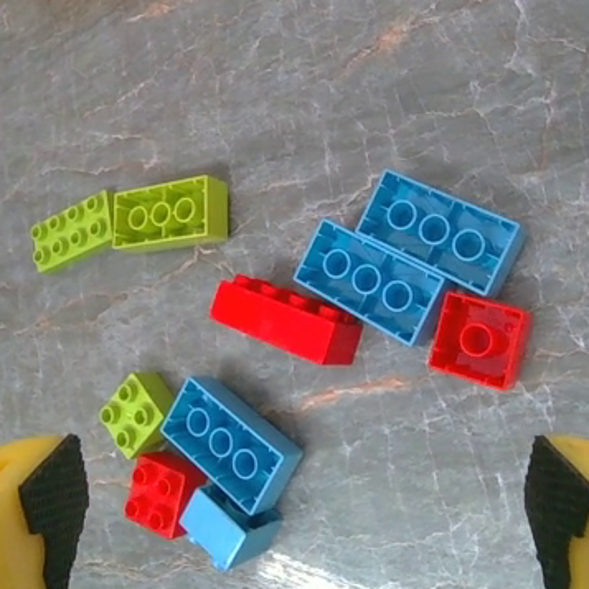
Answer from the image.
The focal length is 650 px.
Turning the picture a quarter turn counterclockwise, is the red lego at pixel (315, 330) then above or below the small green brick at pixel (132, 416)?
above

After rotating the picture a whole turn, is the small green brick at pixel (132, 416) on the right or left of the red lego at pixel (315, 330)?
left

